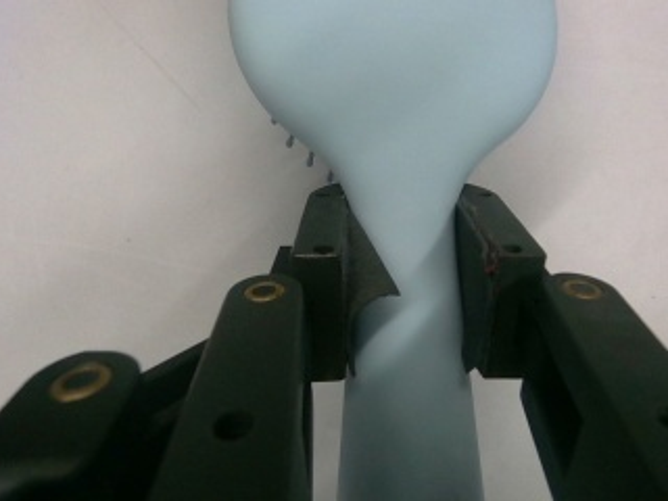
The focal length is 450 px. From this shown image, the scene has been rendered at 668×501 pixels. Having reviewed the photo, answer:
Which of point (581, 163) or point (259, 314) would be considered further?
point (581, 163)

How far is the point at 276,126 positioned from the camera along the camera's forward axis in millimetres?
149

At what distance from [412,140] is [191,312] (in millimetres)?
91

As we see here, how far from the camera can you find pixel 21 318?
15.0cm

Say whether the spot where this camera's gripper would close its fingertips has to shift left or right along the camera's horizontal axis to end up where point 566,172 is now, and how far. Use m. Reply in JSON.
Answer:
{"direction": "right", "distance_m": 0.058}

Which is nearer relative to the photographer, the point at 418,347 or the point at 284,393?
the point at 284,393

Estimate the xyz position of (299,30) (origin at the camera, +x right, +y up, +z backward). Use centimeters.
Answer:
(-0.6, 4.0, -8.2)

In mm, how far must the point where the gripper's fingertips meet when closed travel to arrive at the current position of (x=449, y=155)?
26

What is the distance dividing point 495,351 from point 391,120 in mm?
46

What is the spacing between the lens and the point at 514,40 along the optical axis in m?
0.083

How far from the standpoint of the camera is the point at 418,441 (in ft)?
0.257

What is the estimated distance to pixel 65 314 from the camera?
0.486ft

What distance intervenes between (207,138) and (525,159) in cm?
10.2

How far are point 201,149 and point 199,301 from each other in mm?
49

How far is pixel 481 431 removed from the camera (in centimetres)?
12.8

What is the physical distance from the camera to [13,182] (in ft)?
0.514

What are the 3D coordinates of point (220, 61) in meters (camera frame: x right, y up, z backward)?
(-0.037, 0.063, -0.154)

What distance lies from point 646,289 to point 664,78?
0.069 metres

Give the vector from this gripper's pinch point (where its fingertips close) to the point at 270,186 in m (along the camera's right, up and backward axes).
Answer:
(-0.035, 0.016, -0.039)

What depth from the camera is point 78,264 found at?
15.0 centimetres

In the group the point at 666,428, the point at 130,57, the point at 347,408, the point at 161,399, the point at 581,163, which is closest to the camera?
the point at 666,428

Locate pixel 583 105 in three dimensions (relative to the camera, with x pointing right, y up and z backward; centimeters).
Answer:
(8.0, 4.6, -13.7)

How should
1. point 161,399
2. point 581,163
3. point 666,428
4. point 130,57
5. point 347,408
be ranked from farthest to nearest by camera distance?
point 130,57 → point 581,163 → point 347,408 → point 161,399 → point 666,428

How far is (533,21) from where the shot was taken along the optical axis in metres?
0.083

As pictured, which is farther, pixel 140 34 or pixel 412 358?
pixel 140 34

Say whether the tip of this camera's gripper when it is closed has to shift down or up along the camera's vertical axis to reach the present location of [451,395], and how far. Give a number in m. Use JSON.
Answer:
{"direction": "down", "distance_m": 0.032}

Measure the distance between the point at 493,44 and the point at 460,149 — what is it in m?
0.020
